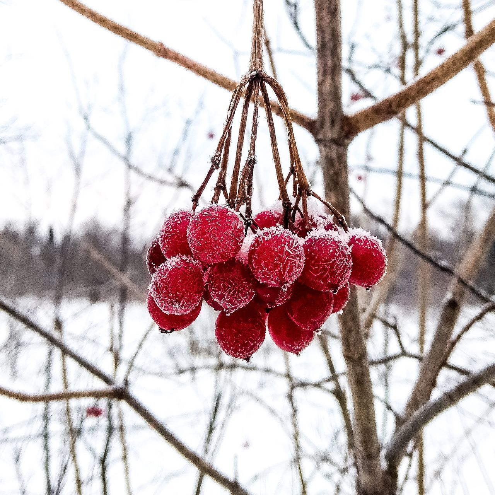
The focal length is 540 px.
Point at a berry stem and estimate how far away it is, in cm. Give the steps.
Position in the image: (249, 163)
Edges: (246, 226), (258, 77)
Size in pixels = √((258 - 246)² + (226 - 77)²) = 149 px
Actual size ≈ 2.4 cm
Distance = focal length · actual size / size in pixels = 540 · 2.4 / 149 = 8.7 cm
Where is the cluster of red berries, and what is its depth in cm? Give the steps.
Position in the image: (257, 275)
Edges: (152, 277), (384, 272)
Size in pixels = √((384 - 152)² + (277 - 272)²) = 232 px
Actual size ≈ 3.9 cm
Distance = focal length · actual size / size in pixels = 540 · 3.9 / 232 = 9.1 cm
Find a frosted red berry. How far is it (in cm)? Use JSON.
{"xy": [215, 234], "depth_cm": 8.3}
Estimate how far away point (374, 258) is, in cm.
9.6
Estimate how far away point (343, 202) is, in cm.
12.2
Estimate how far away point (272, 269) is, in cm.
8.2
